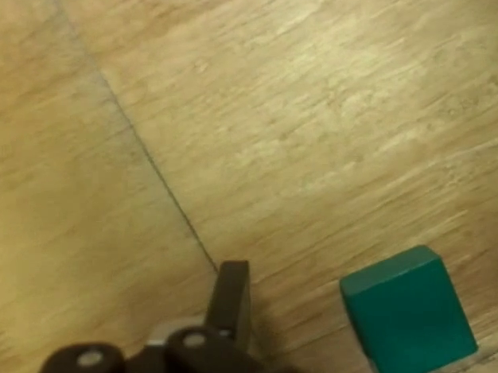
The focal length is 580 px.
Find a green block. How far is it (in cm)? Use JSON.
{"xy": [410, 324], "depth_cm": 18.1}
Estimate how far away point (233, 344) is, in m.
0.12
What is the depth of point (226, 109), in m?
0.20
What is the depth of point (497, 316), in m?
0.21
